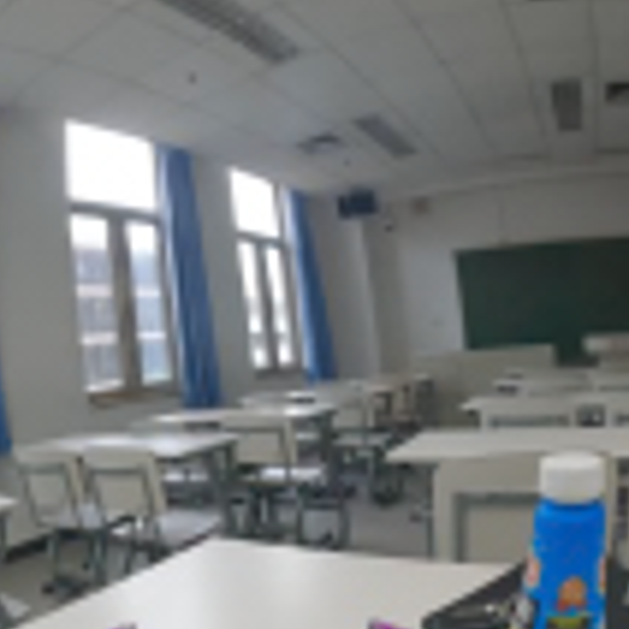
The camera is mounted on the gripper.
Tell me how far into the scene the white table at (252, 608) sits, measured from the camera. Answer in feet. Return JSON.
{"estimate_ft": 1.7}
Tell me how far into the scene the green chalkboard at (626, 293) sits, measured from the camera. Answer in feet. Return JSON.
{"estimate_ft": 16.9}
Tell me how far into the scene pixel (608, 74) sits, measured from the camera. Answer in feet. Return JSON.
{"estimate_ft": 10.3}
